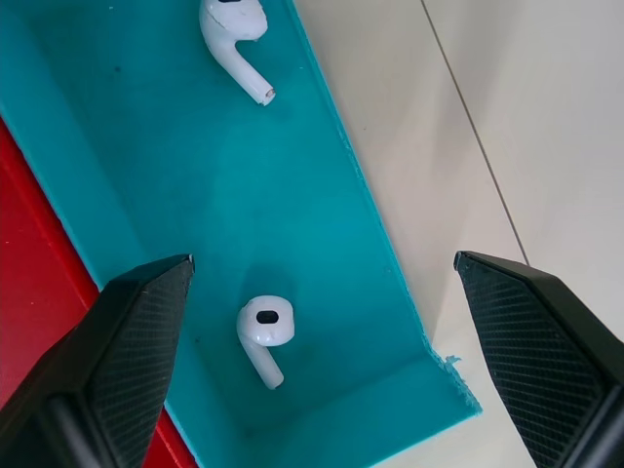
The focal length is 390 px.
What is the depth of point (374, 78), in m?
0.189
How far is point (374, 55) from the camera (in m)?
0.188
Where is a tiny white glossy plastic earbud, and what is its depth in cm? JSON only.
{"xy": [264, 336], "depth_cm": 17.3}
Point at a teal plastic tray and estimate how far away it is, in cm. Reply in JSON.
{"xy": [175, 195], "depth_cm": 19.3}
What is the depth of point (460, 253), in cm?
10.8
